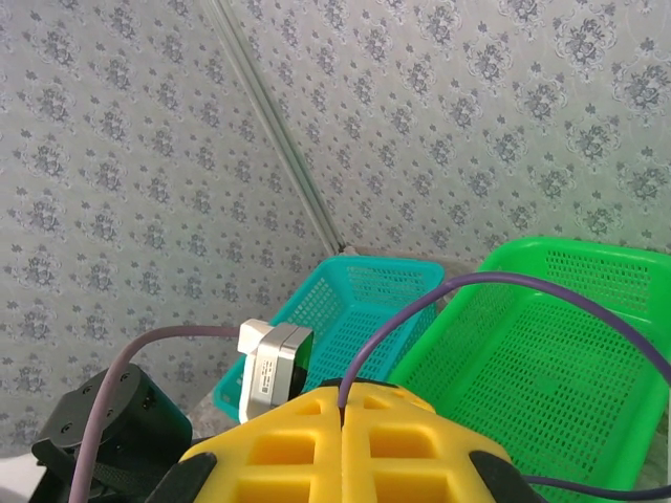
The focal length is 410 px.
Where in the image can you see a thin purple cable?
[440, 293]

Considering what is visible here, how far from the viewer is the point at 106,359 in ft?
2.36

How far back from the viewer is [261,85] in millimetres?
857

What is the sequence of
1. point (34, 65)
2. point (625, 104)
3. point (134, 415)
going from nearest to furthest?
point (134, 415)
point (625, 104)
point (34, 65)

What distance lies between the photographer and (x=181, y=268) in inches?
31.59

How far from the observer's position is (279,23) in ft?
2.42

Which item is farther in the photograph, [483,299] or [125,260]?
[125,260]

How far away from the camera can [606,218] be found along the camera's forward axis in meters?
0.59

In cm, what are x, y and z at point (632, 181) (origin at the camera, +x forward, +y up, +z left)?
(53.9, 9.3, -39.3)

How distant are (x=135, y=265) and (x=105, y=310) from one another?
0.09m

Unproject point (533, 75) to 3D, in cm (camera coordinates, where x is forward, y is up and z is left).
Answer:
(53.3, 23.1, -25.7)

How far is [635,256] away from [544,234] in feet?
0.53

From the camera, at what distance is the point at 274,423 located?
7.3cm

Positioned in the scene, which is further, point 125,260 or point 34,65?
point 125,260

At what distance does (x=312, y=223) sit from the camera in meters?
1.03

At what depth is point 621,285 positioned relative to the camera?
0.56 metres

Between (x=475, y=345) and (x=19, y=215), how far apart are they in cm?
71.3

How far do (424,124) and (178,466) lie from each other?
2.273ft
